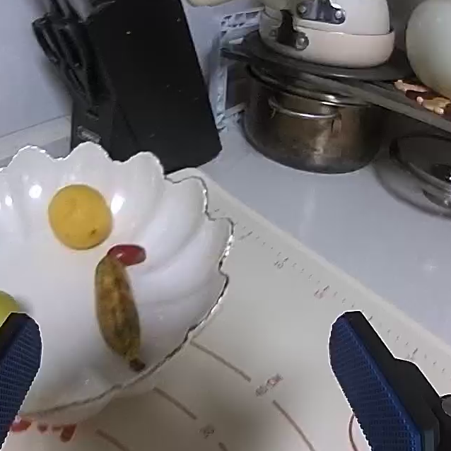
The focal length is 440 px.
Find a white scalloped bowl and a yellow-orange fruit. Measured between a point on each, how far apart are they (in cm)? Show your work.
White scalloped bowl: at (179, 221), depth: about 37.5 cm
Yellow-orange fruit: at (78, 215), depth: about 36.2 cm
Gap in the image plane: about 8.6 cm
Depth gap = 37.5 - 36.2 = 1.3 cm
Straight-line distance = sqrt(gap in the image plane^2 + depth gap^2) = sqrt(8.6^2 + 1.3^2) = 8.7 cm
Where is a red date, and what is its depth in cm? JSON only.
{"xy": [127, 254], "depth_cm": 36.4}
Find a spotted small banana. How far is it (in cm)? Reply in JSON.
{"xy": [116, 304], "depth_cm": 30.3}
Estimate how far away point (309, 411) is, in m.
0.27
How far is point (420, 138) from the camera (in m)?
0.51
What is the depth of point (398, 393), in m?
0.07
